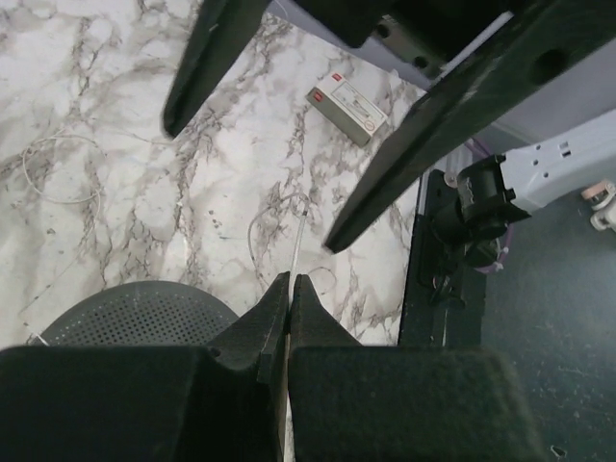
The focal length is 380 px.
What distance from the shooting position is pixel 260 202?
1.592 feet

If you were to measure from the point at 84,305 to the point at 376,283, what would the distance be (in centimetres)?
33.5

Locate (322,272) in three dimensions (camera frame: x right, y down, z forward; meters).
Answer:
(0.015, 0.047, 0.480)

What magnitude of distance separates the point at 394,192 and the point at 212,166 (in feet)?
1.300

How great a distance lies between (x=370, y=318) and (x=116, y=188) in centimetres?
34.1

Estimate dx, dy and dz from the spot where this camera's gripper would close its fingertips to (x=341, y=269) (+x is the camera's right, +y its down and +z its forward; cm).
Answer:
(4.6, 2.6, 34.1)

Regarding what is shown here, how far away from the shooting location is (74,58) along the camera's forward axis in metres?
0.468

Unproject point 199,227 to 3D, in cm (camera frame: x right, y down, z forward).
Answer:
(-13.2, -1.0, 44.6)

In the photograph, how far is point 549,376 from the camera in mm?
539

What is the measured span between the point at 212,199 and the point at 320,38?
35.8 cm

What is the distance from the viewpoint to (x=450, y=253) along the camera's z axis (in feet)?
1.800

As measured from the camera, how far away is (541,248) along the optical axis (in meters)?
0.626

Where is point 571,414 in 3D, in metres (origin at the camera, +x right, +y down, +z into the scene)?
(0.369, 0.254, 0.529)

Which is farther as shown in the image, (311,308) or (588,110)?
(588,110)

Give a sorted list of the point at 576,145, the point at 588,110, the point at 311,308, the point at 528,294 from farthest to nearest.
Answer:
the point at 588,110
the point at 528,294
the point at 576,145
the point at 311,308

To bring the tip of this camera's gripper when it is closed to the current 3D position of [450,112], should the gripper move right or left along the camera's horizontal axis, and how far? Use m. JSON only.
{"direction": "right", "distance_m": 0.047}

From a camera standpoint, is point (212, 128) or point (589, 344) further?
point (589, 344)

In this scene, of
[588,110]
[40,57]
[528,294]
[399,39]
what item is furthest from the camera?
[588,110]

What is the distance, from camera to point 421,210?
572 mm

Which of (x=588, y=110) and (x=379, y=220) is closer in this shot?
(x=379, y=220)

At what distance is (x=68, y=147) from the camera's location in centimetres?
42.7

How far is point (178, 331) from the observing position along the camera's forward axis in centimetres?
33.6

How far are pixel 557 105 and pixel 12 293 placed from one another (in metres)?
0.848

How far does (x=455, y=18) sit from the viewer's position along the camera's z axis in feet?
0.476

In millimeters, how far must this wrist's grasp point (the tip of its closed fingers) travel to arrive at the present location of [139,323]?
237

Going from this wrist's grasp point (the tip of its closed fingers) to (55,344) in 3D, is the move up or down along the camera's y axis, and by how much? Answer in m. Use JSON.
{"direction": "down", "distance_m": 0.069}

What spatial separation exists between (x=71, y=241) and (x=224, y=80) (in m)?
0.296
